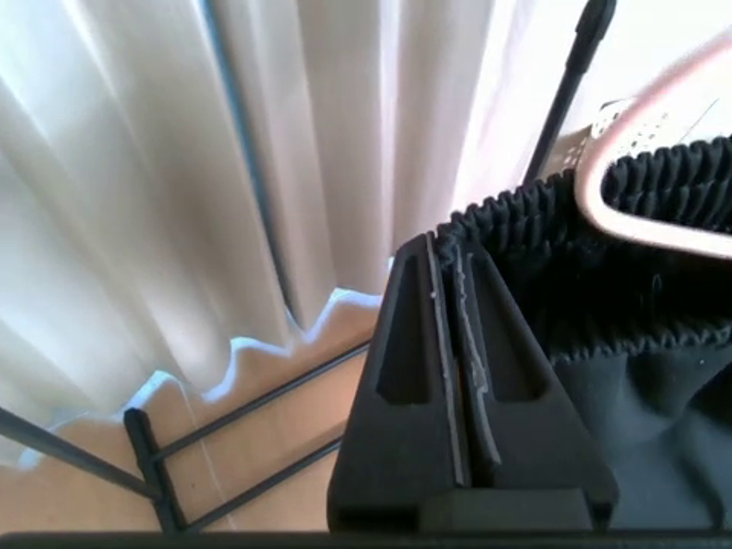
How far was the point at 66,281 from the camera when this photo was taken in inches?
31.23

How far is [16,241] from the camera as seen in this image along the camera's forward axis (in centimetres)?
69.3

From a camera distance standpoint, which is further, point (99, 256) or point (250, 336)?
point (250, 336)

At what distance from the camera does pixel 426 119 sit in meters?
0.887

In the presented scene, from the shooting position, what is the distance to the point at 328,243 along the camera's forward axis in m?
1.067

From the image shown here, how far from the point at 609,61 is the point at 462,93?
1.323 ft

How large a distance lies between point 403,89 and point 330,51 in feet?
0.623

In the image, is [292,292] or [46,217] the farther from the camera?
[292,292]

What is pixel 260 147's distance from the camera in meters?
0.723

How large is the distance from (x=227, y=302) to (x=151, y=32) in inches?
23.65

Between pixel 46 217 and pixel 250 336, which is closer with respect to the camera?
pixel 46 217

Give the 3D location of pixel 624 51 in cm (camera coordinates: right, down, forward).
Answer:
(53.6, -46.4, 98.8)

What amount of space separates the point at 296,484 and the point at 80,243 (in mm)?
622

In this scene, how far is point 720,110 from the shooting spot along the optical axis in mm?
1230

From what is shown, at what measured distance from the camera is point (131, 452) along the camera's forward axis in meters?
1.070

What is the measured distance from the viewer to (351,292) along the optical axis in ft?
4.090

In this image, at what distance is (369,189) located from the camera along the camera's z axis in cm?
93.3

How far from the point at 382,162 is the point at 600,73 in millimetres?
519

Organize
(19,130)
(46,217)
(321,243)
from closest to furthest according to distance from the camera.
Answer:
(19,130) < (46,217) < (321,243)

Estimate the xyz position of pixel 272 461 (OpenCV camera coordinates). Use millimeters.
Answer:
(-195, 393, 1061)

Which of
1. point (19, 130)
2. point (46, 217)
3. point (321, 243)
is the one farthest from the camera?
point (321, 243)

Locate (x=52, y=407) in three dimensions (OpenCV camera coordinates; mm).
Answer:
(-629, 270, 1047)

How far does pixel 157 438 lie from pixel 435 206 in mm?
777
